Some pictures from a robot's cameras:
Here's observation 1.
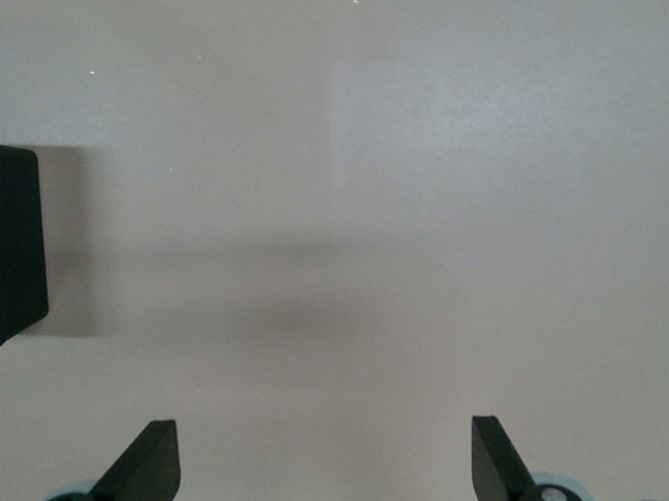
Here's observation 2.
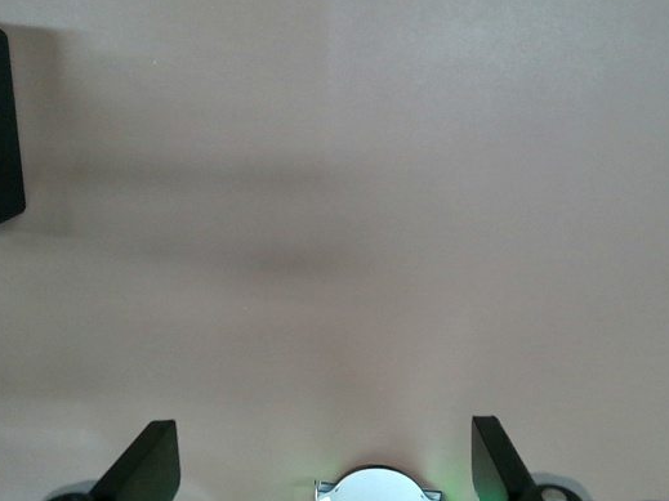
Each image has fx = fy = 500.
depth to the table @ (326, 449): 73.0 cm
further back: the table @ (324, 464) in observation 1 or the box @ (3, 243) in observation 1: the table
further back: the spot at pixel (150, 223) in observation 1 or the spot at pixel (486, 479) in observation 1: the spot at pixel (150, 223) in observation 1
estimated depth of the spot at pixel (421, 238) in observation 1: 61.7 cm
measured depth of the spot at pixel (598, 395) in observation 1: 62.6 cm
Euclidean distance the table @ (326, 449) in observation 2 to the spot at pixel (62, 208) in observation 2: 49.0 cm
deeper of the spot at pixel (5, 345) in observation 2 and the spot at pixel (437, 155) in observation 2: the spot at pixel (5, 345) in observation 2
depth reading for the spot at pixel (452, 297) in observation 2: 63.6 cm
